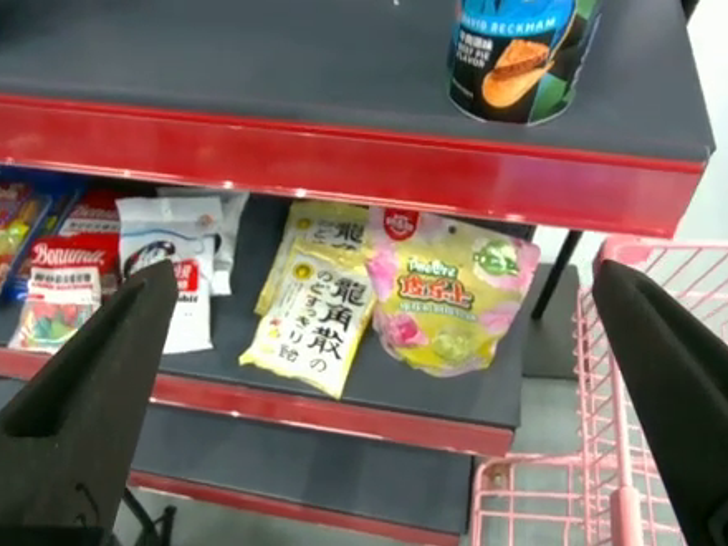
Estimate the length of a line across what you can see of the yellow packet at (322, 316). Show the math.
Actual span ≈ 11.7 cm
Endpoints: (274, 298), (362, 331)
Span in the image = √((362 − 274)² + (331 − 298)²) = 94 px
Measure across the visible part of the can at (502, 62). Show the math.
Actual span ≈ 5.6 cm
Endpoints: (450, 62), (581, 62)
Span in the image = 581 − 450 = 131 px
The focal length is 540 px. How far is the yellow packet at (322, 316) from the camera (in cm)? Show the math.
Depth = focal length × actual span ÷ span in the image = 540 × 11.7 ÷ 94 = 67.2 cm
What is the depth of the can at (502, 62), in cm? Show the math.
Depth = focal length × actual span ÷ span in the image = 540 × 5.6 ÷ 131 = 23.1 cm
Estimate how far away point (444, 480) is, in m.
0.968
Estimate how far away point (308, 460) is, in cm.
100.6
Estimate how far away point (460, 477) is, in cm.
97.0
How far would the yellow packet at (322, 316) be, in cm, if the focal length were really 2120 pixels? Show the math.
Depth = focal length × actual span ÷ span in the image = 2120 × 11.7 ÷ 94 = 263.9 cm
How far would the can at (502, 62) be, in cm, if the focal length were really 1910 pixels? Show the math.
Depth = focal length × actual span ÷ span in the image = 1910 × 5.6 ÷ 131 = 81.6 cm
